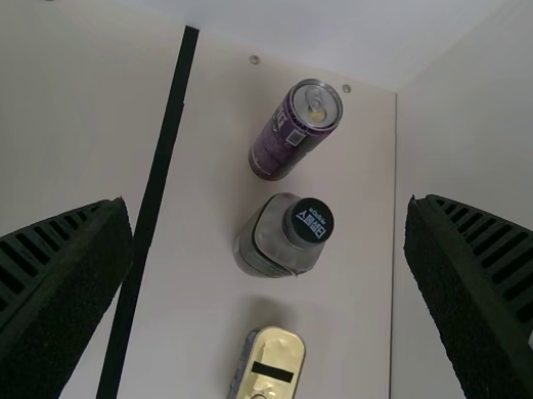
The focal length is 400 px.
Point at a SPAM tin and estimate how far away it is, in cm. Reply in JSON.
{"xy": [265, 380], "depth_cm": 38.8}
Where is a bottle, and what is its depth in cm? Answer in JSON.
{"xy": [271, 238], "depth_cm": 34.4}
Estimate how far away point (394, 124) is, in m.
0.599
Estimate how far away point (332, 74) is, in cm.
58.8
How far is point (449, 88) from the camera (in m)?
0.498
